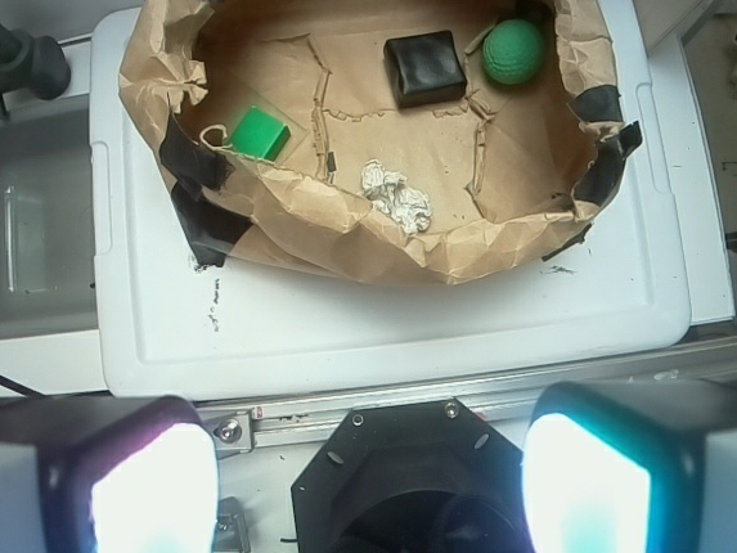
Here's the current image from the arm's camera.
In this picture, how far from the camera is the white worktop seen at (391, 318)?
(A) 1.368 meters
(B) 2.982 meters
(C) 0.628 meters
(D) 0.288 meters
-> (D)
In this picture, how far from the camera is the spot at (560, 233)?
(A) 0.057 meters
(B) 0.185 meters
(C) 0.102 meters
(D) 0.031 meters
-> (B)
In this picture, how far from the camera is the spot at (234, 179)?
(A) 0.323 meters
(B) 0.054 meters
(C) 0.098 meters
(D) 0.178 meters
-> (D)
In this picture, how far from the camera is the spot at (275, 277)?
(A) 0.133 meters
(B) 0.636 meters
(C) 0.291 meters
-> (C)
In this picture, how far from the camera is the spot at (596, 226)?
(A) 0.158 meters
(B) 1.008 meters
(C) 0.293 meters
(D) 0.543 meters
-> (C)
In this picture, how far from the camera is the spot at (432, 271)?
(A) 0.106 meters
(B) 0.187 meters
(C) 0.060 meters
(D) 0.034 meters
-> (B)
